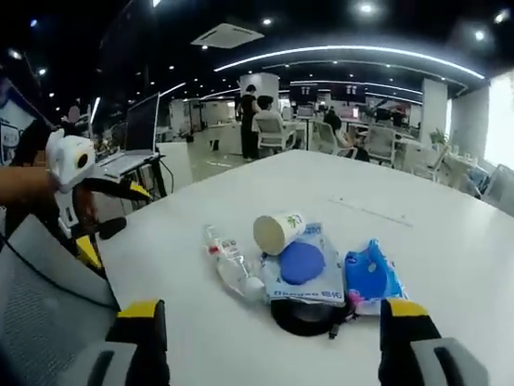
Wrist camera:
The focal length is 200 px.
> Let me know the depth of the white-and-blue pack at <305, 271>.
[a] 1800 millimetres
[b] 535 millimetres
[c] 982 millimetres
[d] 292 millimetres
[d]
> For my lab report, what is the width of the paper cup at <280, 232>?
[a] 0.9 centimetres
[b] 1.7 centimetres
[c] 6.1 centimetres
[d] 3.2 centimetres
[c]
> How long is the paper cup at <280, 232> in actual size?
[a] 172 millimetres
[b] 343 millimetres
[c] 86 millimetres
[c]
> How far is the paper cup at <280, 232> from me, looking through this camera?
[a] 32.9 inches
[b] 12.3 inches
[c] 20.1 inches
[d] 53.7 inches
[b]
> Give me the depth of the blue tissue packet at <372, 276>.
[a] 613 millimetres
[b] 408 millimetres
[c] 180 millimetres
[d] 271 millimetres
[d]
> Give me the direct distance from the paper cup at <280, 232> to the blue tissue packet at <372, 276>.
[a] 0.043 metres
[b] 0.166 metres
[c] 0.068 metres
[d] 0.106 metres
[b]
